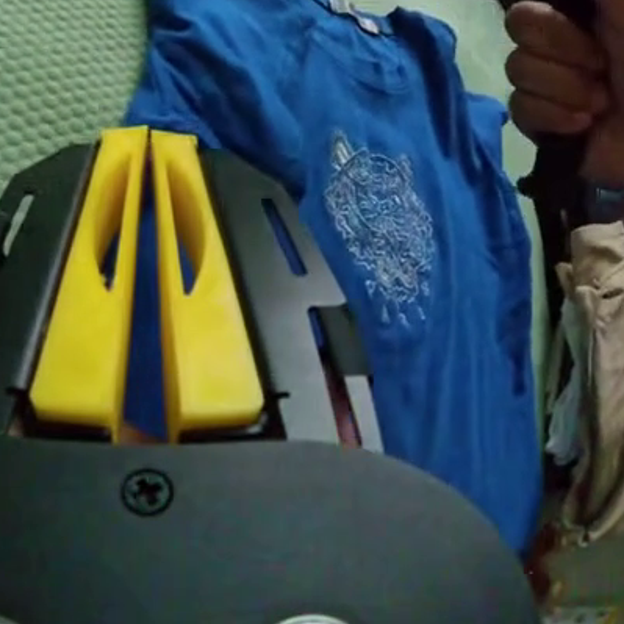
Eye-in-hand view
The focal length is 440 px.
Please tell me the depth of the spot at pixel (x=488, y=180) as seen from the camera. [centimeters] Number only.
64.3
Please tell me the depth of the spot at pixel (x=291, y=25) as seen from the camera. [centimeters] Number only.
37.8
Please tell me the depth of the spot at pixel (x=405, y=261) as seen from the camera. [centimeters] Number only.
47.0
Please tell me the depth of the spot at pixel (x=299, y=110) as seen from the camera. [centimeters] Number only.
37.0
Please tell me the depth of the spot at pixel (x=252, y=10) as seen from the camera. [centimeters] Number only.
33.5
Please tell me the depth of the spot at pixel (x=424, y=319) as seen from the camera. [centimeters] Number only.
48.1
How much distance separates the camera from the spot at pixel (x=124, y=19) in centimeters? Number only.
24.4
